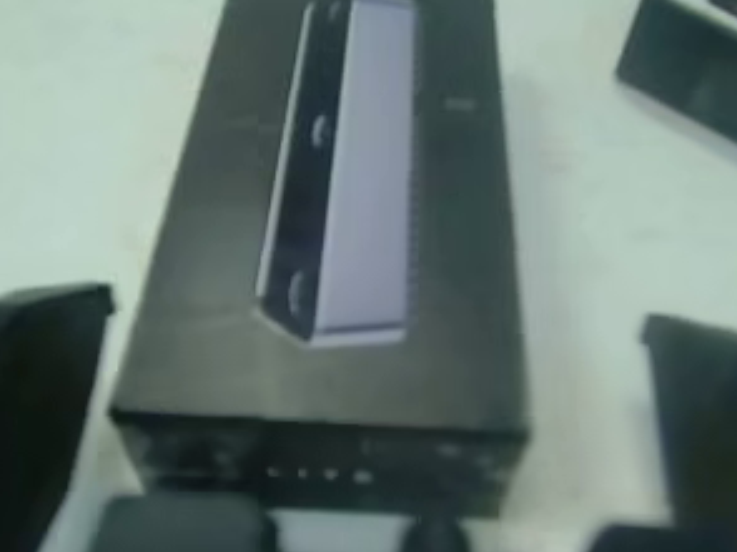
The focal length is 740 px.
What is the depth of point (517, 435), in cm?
9.2
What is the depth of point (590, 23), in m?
0.188
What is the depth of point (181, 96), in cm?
16.7
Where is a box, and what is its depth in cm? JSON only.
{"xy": [327, 357], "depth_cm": 9.6}
